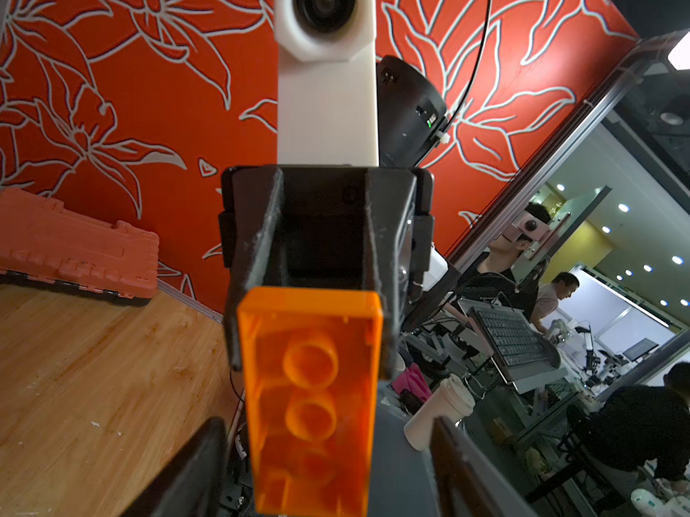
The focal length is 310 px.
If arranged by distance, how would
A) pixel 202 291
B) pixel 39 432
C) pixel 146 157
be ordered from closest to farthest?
pixel 39 432 → pixel 146 157 → pixel 202 291

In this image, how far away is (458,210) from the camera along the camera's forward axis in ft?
2.461

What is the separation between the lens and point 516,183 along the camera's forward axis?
0.722 meters

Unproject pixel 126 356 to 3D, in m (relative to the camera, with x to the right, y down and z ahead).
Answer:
(-0.374, 0.157, 0.506)

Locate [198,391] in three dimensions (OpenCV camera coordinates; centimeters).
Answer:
(-26.6, 22.5, 54.3)

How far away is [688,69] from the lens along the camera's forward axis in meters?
0.512

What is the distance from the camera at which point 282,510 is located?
0.087 metres

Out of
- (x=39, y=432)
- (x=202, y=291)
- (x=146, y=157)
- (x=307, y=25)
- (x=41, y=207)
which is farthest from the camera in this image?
(x=202, y=291)

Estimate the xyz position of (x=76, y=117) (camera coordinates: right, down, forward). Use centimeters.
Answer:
(-57.3, -28.0, 62.1)

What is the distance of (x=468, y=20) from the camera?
607mm

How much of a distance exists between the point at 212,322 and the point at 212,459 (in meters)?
0.665

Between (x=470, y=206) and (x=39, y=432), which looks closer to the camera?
(x=39, y=432)

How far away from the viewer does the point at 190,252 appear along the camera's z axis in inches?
29.21

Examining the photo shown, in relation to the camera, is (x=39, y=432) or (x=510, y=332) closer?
(x=39, y=432)

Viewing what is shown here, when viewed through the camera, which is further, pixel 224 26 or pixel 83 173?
pixel 83 173

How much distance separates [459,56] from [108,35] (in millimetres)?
693

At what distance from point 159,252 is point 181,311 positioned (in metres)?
0.178

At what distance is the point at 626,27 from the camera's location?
0.635m

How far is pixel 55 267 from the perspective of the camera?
0.484 metres

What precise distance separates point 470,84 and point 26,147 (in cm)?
95.2

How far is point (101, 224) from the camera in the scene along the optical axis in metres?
0.618

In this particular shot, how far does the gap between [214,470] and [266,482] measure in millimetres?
16

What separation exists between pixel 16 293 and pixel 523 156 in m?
0.993
